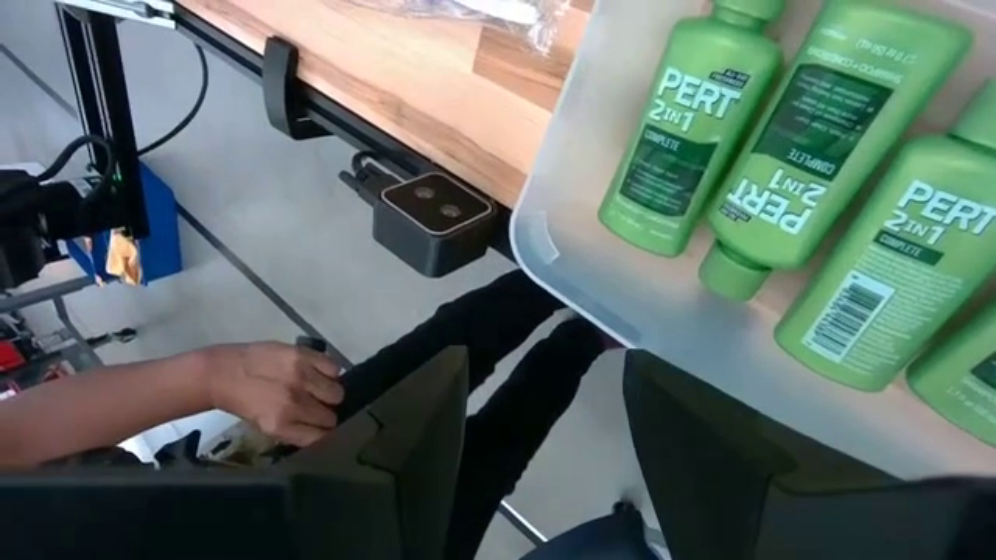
If you listed the objects in the order a Hebrew reader scans a line, which comes last, the round cap @ <732, 277> or the green bottle @ <911, 262>?
Answer:
the round cap
Which direction, right or left, is a sideways-moving arm going if it passes over the green bottle @ <911, 262> before the round cap @ <732, 277>?
Answer:
left
